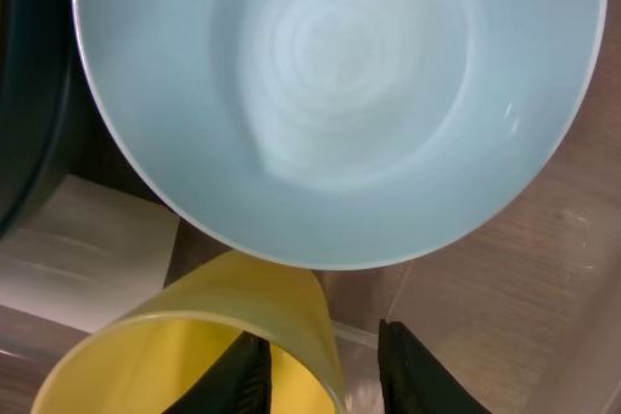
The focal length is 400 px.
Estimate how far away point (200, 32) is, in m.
0.124
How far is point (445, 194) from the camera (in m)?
0.116
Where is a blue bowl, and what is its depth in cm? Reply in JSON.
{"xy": [340, 108], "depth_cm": 13.8}
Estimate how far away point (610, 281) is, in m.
0.177
